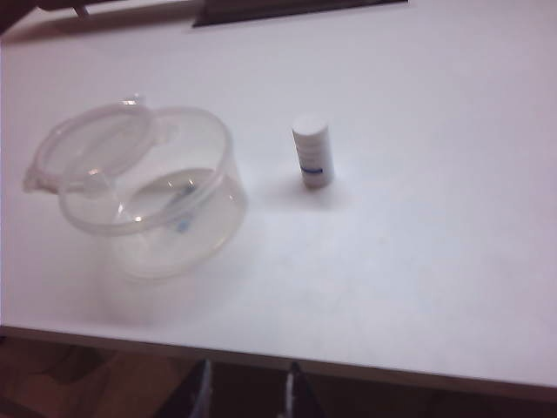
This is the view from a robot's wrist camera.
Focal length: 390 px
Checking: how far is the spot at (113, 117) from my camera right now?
approximately 55.8 cm

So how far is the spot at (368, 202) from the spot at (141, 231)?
approximately 21.9 cm

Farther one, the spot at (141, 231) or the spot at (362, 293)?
the spot at (141, 231)

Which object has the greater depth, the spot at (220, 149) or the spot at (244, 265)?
the spot at (220, 149)

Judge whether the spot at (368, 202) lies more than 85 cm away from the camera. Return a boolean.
false

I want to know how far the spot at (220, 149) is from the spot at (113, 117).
approximately 19.9 cm

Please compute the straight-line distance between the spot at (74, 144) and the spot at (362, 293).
approximately 43.2 cm

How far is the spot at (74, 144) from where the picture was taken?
approximately 52.9 cm

